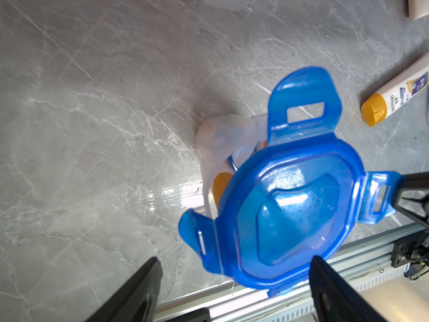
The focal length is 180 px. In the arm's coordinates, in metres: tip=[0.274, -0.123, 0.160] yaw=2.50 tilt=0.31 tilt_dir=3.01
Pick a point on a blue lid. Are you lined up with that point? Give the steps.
Blue lid: at (286, 205)
Where the gripper would land: (236, 266)
Gap right in the image ~ 0.023 m
Gap up in the image ~ 0.033 m
Image right, in the arm's axes = (cos(yaw), sin(yaw)) = (cos(2.50), sin(2.50)) = (-0.801, 0.598)
Image up, in the arm's axes = (-sin(yaw), cos(yaw)) = (-0.598, -0.801)
Move = gap right * image right + gap up * image up = 0.023 * (-0.801, 0.598) + 0.033 * (-0.598, -0.801) = (-0.038, -0.013) m
Goal = tip + move = (0.274, -0.123) + (-0.038, -0.013) = (0.236, -0.136) m
Distance to move = sqrt((-0.038)**2 + (-0.013)**2) = 0.040 m
Lined up (within 0.02 m)? 0.040 >= 0.02, so no
